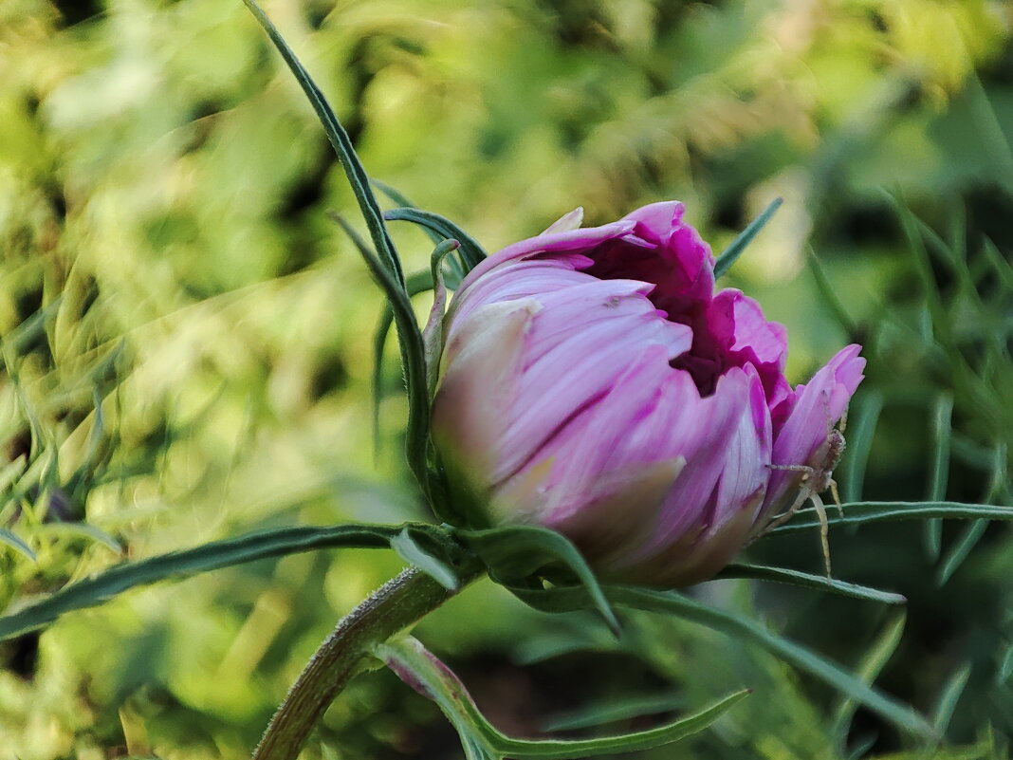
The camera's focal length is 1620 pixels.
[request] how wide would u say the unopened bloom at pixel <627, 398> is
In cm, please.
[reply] ~2.4 cm.
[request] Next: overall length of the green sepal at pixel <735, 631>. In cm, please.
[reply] ~2.5 cm.
